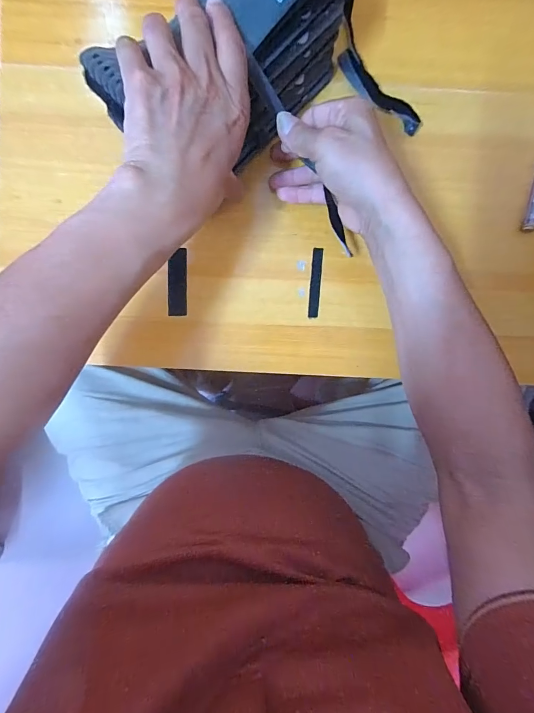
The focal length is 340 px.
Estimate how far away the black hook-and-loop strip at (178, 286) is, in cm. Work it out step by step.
Endpoints: (177, 250), (177, 316)
Physical size ≈ 6.9 cm
Size in pixels = 316 - 250 = 66 px
Distance from the camera = focal length × physical size / size in pixels = 340 × 6.9 / 66 = 35.5 cm
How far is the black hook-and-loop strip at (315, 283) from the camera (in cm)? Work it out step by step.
Endpoints: (318, 247), (312, 319)
Physical size ≈ 7.5 cm
Size in pixels = √((318 - 312)² + (319 - 247)²) = 72 px
Distance from the camera = focal length × physical size / size in pixels = 340 × 7.5 / 72 = 35.4 cm
